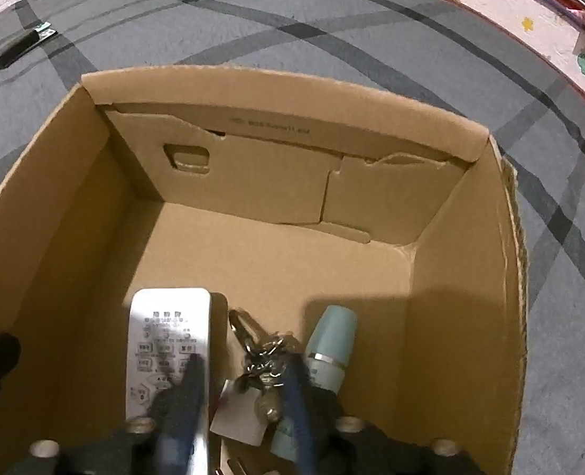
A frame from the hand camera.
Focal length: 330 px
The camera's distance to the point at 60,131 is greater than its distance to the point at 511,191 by 0.9 in.
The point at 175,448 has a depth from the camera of 2.4 in.
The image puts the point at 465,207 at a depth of 5.9 in.
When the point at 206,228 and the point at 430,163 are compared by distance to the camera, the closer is the point at 430,163.
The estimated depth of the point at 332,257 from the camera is 8.5 in.
